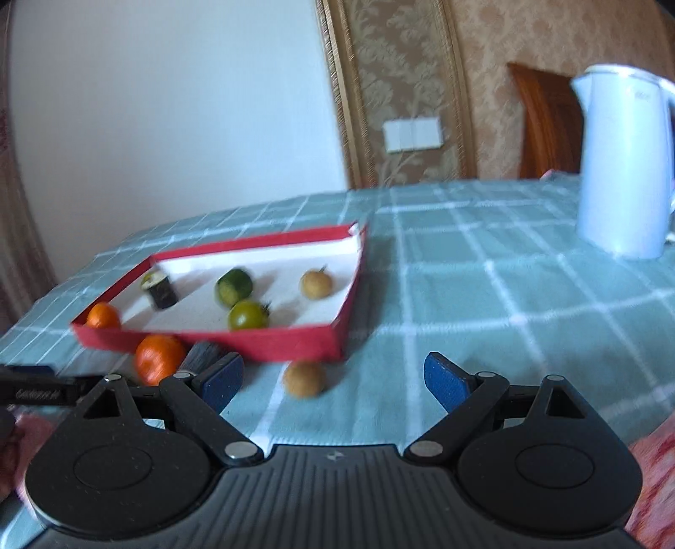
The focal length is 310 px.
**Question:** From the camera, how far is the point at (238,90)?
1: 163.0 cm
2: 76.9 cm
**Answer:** 2

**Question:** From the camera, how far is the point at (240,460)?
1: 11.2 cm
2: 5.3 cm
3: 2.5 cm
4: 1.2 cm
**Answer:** 2

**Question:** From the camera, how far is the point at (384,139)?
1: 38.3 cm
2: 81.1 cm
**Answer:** 2

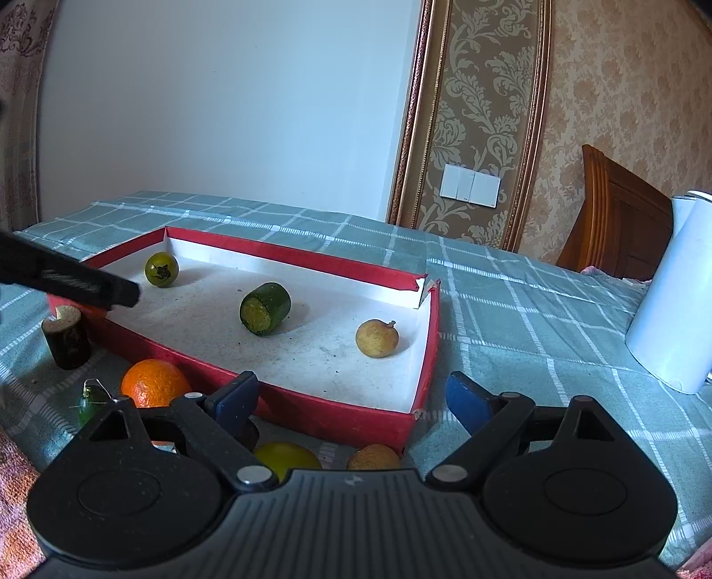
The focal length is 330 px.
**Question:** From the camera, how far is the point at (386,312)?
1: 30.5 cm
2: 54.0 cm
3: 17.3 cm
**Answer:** 1

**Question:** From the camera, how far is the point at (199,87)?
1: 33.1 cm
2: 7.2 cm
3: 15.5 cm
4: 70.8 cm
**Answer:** 4

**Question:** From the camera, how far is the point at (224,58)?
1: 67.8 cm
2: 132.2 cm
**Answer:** 1

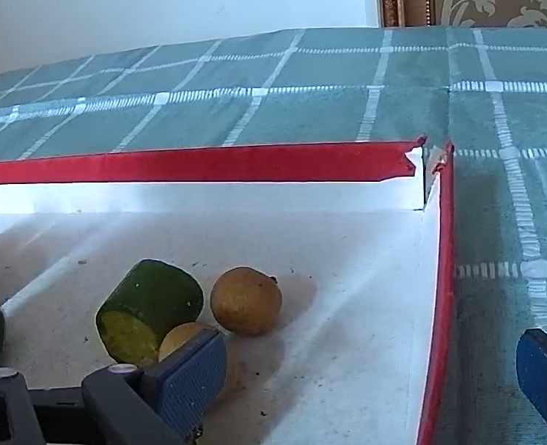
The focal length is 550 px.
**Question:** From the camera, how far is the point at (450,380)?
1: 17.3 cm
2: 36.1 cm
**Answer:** 1

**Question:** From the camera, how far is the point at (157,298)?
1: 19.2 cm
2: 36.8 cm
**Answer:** 1

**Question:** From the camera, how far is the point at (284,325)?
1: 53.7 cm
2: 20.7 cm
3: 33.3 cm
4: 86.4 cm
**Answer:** 2

